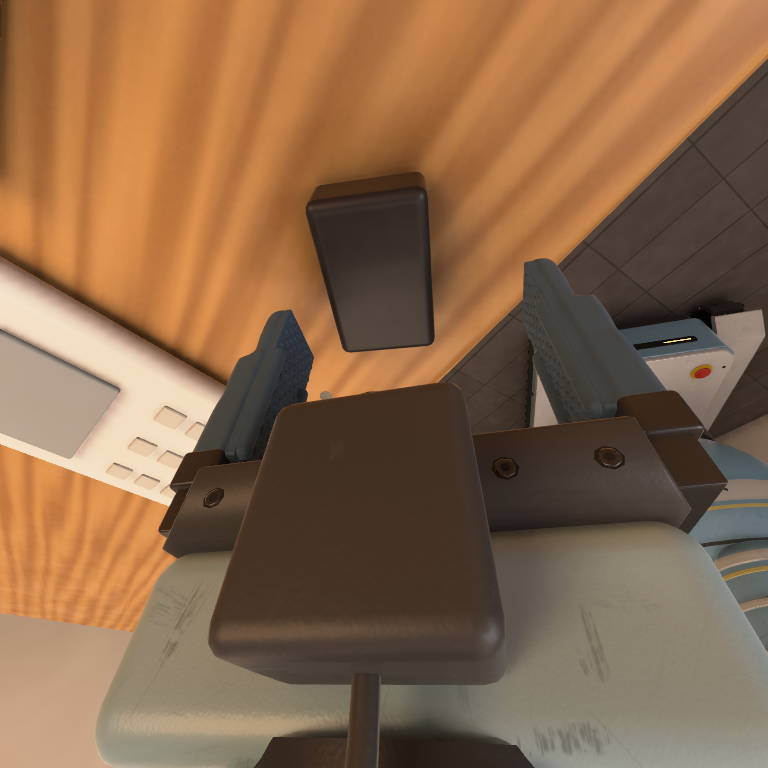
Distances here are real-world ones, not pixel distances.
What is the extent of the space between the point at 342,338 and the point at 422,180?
72 mm

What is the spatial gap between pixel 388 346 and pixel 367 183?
68 millimetres

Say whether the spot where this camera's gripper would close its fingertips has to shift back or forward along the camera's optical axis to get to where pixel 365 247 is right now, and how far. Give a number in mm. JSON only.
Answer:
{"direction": "back", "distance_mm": 18}

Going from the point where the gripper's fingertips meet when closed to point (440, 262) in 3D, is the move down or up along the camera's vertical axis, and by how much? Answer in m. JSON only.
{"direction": "up", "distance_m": 0.026}

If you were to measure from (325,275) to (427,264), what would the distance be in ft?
0.135

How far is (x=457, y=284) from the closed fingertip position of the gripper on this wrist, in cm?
3.7

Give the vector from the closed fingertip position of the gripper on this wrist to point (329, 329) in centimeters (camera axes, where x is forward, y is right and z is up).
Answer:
(4.0, -3.9, 0.0)

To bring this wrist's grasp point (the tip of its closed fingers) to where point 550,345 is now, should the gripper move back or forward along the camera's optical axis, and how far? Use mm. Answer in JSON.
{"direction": "back", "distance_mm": 36}

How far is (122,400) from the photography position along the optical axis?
0.213 metres

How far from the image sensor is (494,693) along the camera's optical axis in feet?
0.147

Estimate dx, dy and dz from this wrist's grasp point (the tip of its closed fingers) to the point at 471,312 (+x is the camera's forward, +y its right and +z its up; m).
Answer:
(0.030, 0.035, 0.007)

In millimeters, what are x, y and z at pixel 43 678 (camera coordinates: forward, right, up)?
(926, -873, -755)

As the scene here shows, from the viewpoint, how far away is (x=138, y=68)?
0.400 feet

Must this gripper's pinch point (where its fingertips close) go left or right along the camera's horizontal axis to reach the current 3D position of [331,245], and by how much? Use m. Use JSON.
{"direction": "left", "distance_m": 0.030}

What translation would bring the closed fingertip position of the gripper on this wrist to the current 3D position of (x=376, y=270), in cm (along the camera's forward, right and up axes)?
(-1.2, -1.3, 1.5)

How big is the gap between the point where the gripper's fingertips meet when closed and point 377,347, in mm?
24

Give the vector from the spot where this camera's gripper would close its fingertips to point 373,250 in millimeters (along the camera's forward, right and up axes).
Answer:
(-17, -14, 21)

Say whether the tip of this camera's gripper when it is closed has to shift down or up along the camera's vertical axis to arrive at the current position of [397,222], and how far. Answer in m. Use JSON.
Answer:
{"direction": "up", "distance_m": 0.029}

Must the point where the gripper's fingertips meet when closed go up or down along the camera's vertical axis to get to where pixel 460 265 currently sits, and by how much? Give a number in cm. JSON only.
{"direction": "up", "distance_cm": 2.5}

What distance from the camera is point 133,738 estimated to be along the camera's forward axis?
0.051m
